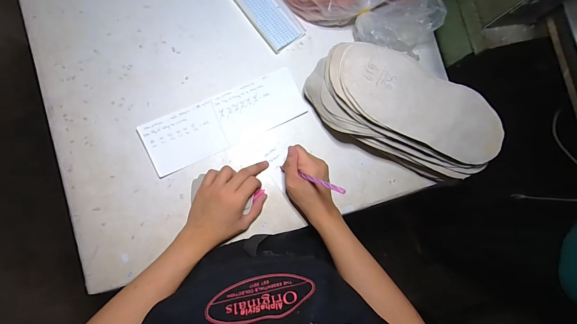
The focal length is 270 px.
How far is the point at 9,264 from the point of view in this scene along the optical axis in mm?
1197

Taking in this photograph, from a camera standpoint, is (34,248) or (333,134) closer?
(333,134)

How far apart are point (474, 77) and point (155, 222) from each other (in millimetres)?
1253

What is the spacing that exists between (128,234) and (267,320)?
30.9 cm

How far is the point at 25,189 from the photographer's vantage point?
49.56 inches

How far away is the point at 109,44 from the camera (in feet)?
1.58

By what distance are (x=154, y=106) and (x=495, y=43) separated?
0.64 metres

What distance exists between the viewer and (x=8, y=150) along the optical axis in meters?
1.27

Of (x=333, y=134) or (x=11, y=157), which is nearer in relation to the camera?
(x=333, y=134)

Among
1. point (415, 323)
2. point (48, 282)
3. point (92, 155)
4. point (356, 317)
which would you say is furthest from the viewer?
point (48, 282)

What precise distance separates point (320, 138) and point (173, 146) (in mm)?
269

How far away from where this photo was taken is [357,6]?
0.48m

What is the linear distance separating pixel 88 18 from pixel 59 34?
0.05m

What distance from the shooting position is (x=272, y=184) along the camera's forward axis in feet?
1.64

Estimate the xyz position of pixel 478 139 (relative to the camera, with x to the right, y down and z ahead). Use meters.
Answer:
(0.320, -0.038, 0.461)

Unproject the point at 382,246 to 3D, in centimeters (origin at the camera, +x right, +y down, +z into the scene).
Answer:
(50.4, 45.7, 146.8)

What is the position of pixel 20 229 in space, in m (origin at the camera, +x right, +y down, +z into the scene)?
(-1.186, 0.300, 1.208)

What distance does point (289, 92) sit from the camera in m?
0.52

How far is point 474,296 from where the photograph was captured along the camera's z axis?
3.626 feet

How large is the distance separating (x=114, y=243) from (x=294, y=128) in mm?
364

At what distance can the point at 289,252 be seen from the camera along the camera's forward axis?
0.42 metres

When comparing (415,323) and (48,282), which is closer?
(415,323)

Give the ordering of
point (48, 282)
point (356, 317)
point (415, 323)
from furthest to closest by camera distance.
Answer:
point (48, 282), point (415, 323), point (356, 317)
